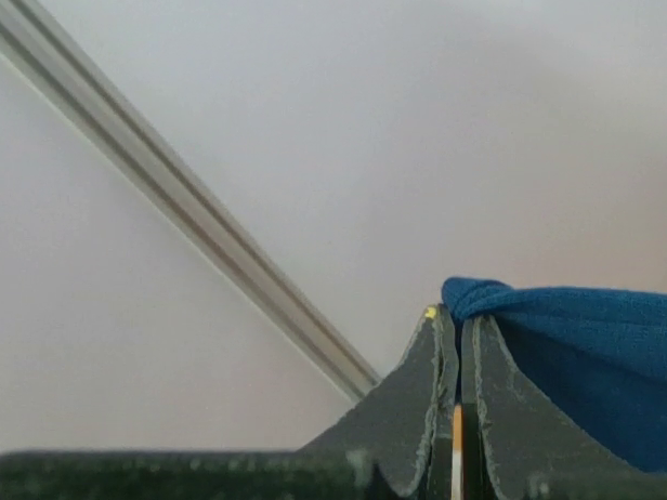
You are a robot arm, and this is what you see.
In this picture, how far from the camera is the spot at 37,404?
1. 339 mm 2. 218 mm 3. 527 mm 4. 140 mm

3.

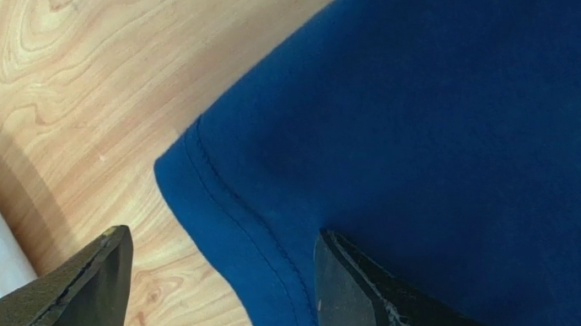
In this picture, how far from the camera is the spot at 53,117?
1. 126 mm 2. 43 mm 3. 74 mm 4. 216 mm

4.

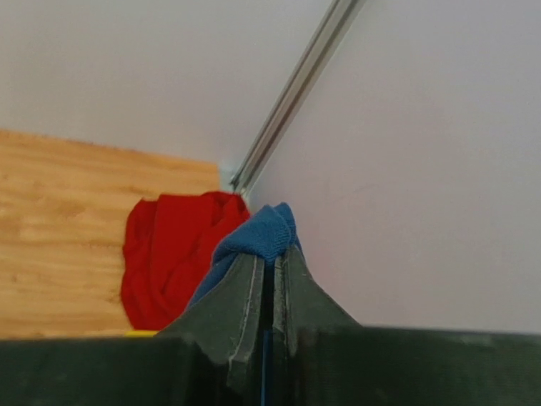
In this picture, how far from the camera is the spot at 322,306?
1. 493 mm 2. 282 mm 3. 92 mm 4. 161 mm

3.

